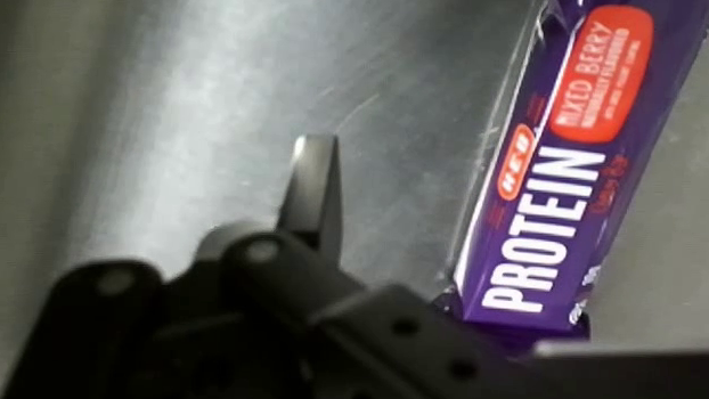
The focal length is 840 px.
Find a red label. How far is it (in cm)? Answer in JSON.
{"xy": [604, 70], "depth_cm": 19.2}
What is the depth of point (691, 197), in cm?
23.7
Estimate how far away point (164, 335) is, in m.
0.109
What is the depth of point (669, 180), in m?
0.234
